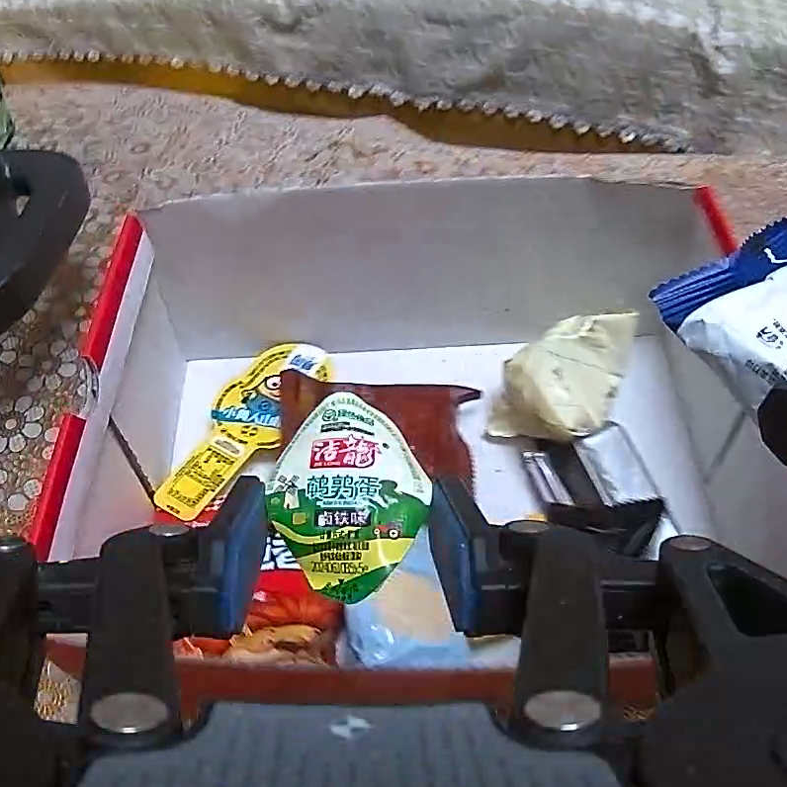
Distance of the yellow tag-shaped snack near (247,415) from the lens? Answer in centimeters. Around 37 cm.
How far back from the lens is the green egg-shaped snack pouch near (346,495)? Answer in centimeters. It's about 15 cm away.
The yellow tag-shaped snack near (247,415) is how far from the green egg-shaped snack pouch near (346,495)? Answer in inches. They're about 9 in apart.
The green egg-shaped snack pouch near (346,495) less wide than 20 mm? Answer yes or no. no
